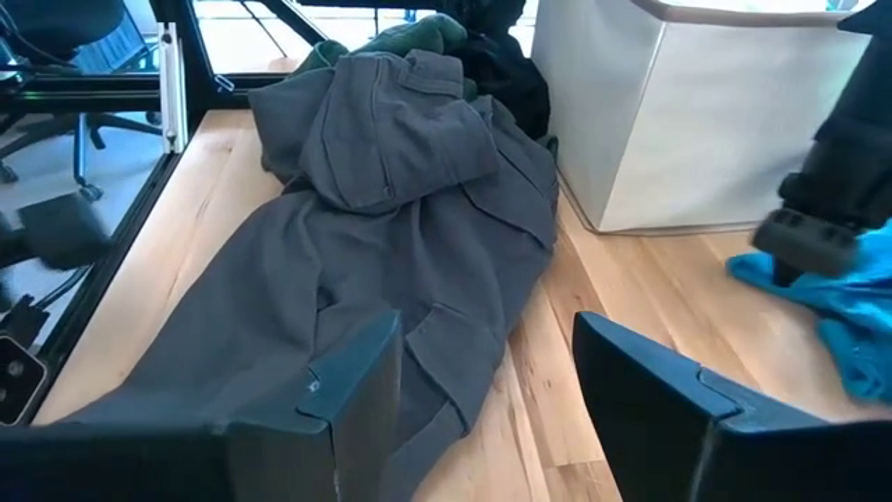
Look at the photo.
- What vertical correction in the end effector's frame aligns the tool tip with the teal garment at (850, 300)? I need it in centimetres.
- Down: 10.6 centimetres
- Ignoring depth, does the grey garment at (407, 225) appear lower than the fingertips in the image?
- Nope
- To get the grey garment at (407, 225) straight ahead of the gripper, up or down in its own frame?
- Down
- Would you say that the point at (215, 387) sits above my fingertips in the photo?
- Nope
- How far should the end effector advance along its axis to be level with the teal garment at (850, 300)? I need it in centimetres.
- About 22.7 centimetres
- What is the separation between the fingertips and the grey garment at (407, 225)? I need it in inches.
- About 11.3 inches
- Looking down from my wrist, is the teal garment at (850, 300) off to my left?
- Nope
